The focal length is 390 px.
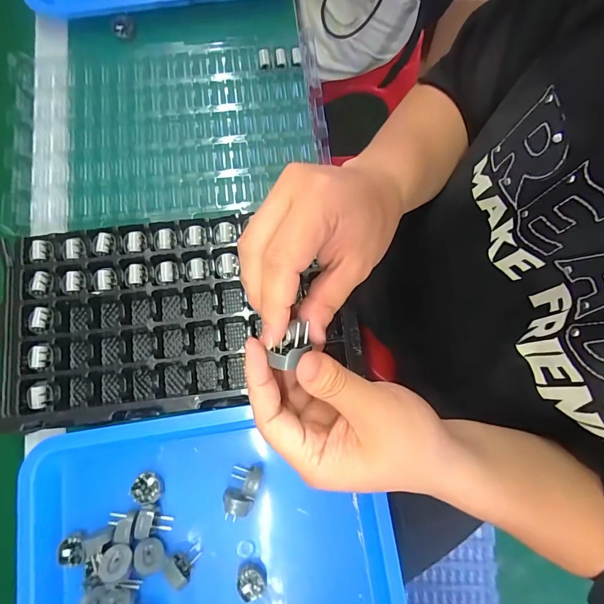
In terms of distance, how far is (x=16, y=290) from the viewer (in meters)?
0.39

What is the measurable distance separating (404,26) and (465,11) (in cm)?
43.4

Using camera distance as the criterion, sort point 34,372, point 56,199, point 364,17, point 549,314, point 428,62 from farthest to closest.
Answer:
point 428,62
point 364,17
point 56,199
point 34,372
point 549,314

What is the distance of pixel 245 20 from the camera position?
1.730ft

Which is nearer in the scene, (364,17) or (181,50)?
(181,50)

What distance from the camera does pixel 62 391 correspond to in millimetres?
382

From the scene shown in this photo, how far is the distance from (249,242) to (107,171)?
1.051 ft

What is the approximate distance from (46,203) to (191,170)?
164mm

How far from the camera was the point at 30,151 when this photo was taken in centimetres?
44.2

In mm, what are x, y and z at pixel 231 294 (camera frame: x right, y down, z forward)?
(-78, -8, 423)

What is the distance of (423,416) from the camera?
22.8cm

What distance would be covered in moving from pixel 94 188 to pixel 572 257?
467mm

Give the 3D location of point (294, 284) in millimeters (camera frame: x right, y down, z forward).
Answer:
(-4, -9, 206)

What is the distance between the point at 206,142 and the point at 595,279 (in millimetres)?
396

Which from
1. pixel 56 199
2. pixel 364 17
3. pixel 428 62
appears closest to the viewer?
pixel 56 199

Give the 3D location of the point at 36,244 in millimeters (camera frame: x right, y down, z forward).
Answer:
(-279, -60, 399)

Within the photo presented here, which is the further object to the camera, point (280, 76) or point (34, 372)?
point (280, 76)

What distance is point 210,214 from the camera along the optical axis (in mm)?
423

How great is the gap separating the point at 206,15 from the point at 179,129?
19.6cm

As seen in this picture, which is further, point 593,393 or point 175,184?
point 175,184

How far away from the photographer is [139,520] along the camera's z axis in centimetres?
36.2

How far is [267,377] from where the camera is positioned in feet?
0.73

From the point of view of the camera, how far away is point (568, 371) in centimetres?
26.8
